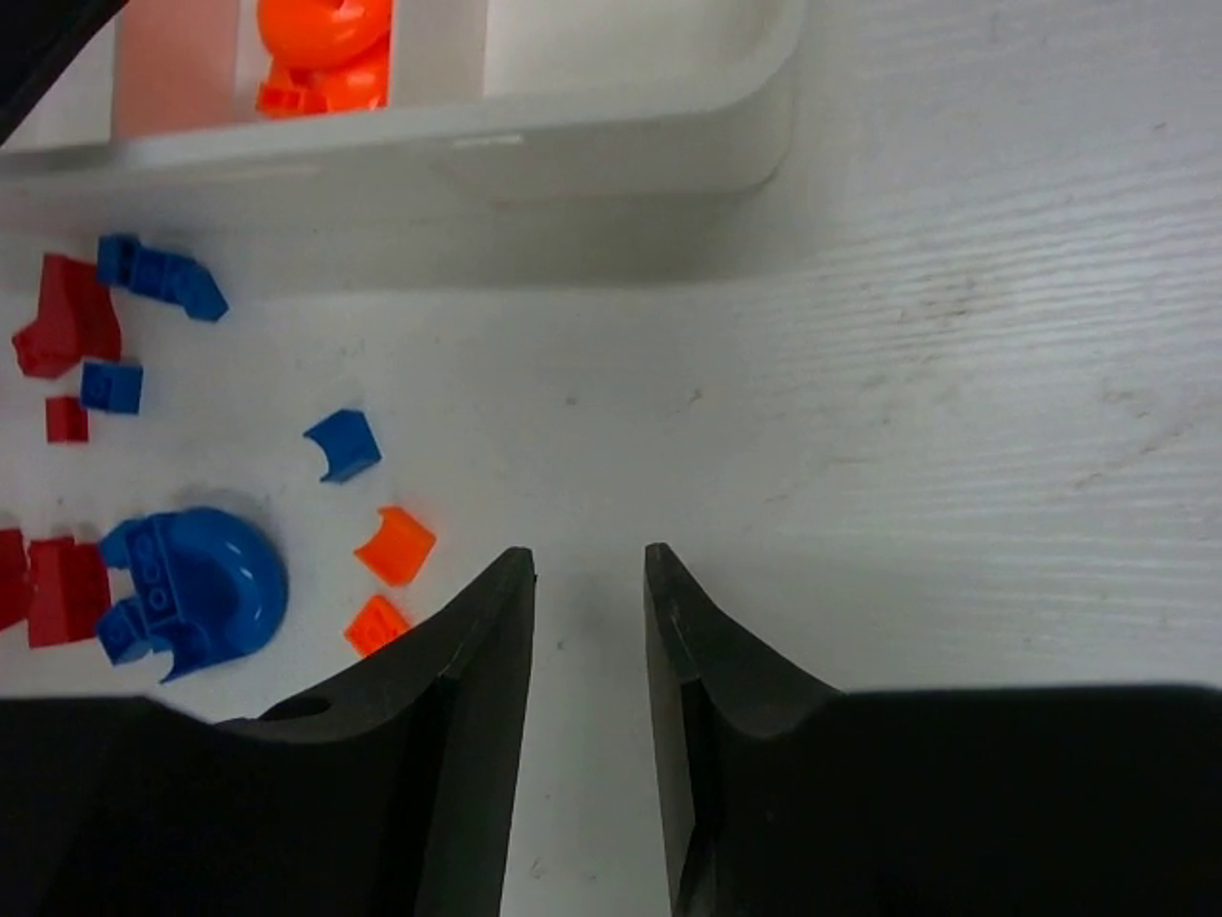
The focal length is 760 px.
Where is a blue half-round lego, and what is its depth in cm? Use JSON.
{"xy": [210, 600], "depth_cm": 22.3}
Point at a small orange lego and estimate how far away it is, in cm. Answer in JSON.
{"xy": [401, 545], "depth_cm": 20.7}
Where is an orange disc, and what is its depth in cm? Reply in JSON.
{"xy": [308, 33], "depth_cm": 19.5}
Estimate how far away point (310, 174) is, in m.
0.168
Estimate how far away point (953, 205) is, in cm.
16.5
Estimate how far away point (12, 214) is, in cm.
22.2
